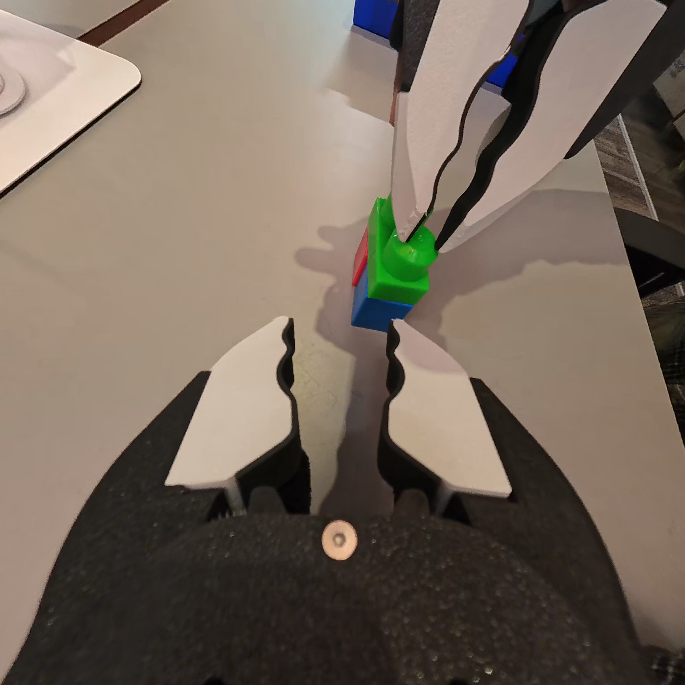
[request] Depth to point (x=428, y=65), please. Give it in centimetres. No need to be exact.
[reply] It's about 10cm away.
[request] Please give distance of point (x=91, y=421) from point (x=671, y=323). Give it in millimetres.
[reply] My estimate is 555mm.
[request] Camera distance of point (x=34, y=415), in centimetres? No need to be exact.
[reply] Approximately 15cm.
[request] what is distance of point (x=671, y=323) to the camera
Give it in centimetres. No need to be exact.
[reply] Maybe 34cm.
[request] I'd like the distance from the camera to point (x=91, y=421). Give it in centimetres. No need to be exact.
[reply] The depth is 15cm.
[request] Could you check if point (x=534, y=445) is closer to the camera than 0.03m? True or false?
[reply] false
